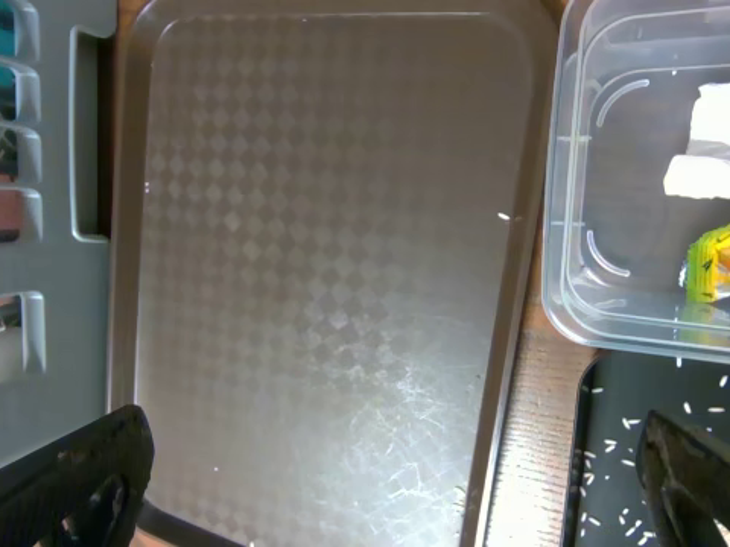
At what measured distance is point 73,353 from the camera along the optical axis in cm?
37.6

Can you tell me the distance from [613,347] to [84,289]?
36.5cm

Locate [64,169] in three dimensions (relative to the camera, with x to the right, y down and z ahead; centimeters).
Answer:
(-21.1, -7.4, 35.6)

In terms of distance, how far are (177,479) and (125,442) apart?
34.7 cm

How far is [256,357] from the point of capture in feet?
1.17

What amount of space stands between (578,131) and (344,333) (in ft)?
0.61

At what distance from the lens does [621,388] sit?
0.863ft

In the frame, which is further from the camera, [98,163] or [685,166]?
[98,163]

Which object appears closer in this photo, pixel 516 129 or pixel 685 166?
pixel 685 166

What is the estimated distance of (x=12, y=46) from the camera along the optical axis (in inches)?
12.64

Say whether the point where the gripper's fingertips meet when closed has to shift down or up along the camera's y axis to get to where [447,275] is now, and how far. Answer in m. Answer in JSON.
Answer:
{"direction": "up", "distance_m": 0.033}

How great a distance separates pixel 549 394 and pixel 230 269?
0.23 meters

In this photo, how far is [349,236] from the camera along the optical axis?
31.7cm

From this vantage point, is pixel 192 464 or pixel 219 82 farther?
pixel 192 464

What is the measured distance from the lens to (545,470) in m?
0.28

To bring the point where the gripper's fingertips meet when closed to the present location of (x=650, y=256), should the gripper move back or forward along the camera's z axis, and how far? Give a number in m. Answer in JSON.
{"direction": "forward", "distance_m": 0.152}

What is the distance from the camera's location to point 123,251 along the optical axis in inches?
15.15

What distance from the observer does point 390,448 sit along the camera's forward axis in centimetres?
32.1

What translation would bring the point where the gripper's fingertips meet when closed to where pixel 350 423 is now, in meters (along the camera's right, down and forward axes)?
(-0.013, 0.066, 0.236)

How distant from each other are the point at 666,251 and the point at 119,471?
25.5 centimetres

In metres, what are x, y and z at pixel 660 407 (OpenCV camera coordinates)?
(0.159, 0.072, 0.256)

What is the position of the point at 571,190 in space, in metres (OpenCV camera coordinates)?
(0.111, -0.044, 0.259)

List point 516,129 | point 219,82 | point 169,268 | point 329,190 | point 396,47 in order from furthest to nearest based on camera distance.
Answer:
1. point 169,268
2. point 219,82
3. point 329,190
4. point 396,47
5. point 516,129

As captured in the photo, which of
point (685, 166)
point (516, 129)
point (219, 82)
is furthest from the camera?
point (219, 82)

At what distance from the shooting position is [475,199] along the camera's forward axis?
0.931ft

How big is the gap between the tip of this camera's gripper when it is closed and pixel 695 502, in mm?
51

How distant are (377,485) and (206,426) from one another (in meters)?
0.14
